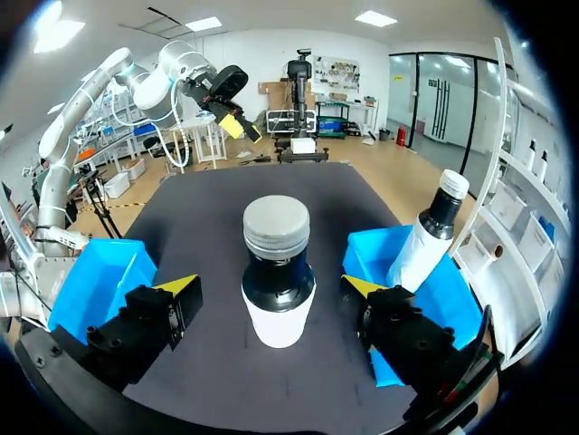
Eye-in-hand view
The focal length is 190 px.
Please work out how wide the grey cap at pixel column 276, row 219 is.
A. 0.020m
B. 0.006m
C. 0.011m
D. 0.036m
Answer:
D. 0.036m
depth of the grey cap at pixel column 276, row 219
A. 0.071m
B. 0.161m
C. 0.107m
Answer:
C. 0.107m
